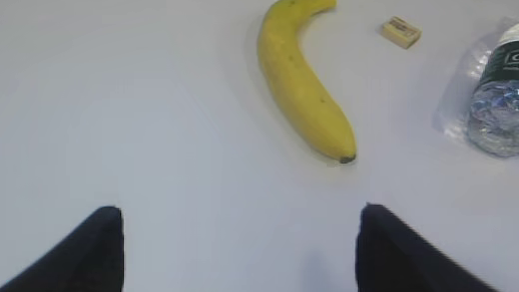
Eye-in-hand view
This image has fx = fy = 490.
1. If image x increased to the left instead, would the x of the bottle at (509, 112) minus the x of the yellow banana be negative or positive?
negative
2. Assuming grippers parked at each side edge of the image and the closer one picks things up, will the left gripper pick up the bottle at (509, 112)?
no
